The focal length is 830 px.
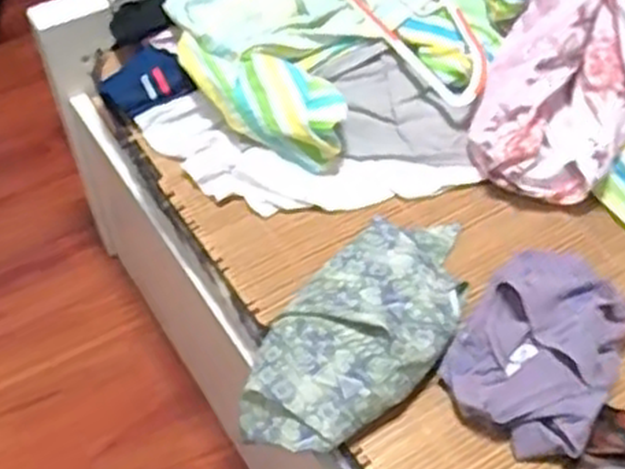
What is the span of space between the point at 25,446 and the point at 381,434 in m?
0.67

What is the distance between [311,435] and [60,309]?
75.5 centimetres

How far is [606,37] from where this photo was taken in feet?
2.99

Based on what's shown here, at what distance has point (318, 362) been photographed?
0.78 metres

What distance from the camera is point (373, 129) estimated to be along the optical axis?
0.98 m

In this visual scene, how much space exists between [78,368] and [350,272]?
25.24 inches

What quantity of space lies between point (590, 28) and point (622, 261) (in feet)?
0.85

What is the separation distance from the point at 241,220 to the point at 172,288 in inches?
17.48

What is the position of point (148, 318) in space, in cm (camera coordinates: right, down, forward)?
(-26.7, 13.8, 136.0)

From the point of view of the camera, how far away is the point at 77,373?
4.285 ft

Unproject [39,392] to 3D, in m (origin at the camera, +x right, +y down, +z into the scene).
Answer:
(-0.419, 0.243, 1.283)

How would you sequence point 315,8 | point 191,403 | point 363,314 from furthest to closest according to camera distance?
1. point 191,403
2. point 315,8
3. point 363,314

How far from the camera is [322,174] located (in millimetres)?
968

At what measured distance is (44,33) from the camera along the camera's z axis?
3.564ft

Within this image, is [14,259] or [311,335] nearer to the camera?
[311,335]

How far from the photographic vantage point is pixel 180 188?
3.170 ft

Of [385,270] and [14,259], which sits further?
[14,259]

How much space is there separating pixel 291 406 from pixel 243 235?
0.807ft

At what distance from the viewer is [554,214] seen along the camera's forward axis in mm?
946

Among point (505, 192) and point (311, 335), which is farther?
point (505, 192)

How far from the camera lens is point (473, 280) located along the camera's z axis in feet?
2.90

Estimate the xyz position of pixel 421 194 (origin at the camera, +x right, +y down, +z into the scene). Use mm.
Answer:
(126, -47, 959)

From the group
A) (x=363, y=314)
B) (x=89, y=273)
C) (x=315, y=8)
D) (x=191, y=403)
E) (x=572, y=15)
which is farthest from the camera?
(x=89, y=273)
